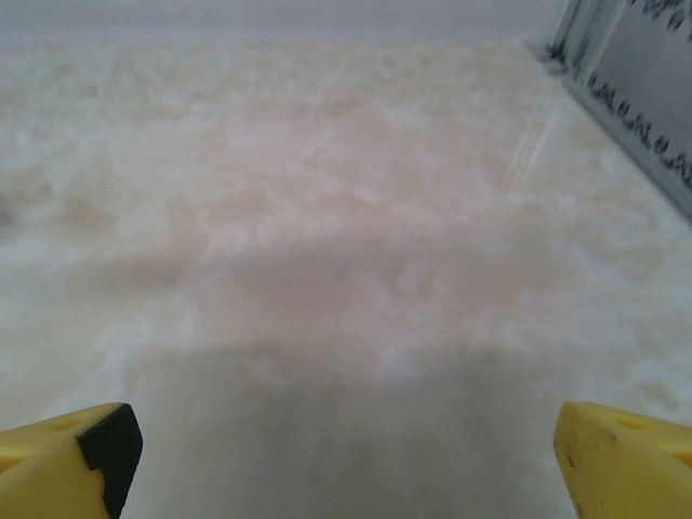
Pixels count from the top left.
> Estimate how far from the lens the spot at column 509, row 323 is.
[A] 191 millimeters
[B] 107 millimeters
[A] 191 millimeters
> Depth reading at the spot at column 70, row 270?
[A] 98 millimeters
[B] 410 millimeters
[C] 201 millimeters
[C] 201 millimeters
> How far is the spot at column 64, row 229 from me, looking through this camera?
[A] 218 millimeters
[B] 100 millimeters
[A] 218 millimeters
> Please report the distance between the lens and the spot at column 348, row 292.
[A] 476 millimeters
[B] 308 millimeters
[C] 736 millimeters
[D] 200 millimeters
[D] 200 millimeters
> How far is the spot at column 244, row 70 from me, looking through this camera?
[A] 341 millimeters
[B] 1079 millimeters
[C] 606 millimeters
[A] 341 millimeters
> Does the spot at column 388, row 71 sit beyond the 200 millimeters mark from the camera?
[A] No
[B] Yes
[B] Yes
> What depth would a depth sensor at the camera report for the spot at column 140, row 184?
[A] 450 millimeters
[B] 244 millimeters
[B] 244 millimeters
